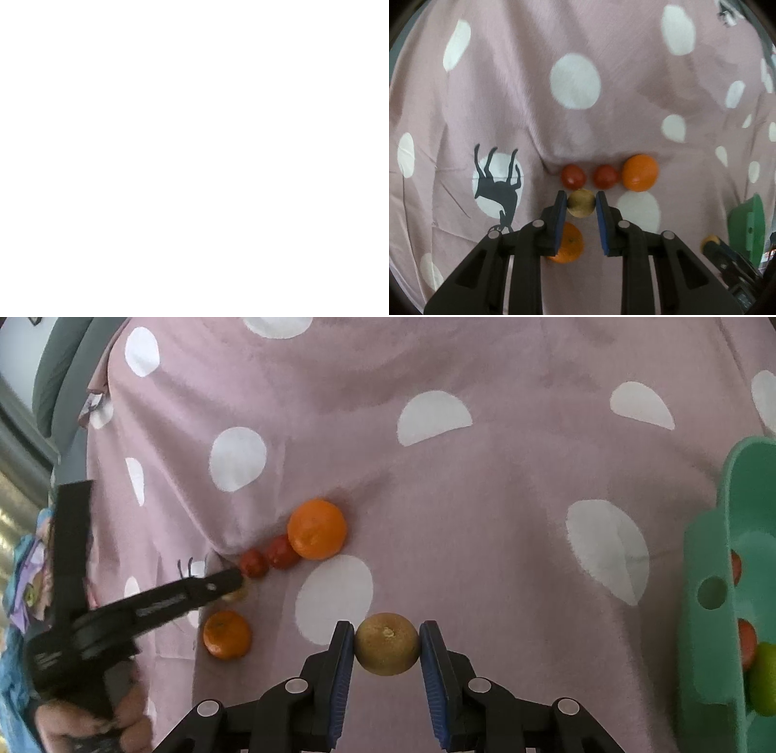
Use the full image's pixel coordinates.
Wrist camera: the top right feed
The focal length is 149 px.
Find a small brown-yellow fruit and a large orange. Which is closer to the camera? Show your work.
Small brown-yellow fruit: pixel (581, 202), depth ≈ 11.4 cm
Large orange: pixel (640, 172), depth ≈ 15.3 cm
Depths: 11.4 < 15.3
Closer to the camera: small brown-yellow fruit
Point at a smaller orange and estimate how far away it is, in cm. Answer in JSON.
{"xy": [570, 245], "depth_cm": 10.9}
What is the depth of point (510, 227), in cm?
12.5
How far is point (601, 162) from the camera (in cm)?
16.6
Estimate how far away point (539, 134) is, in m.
0.13
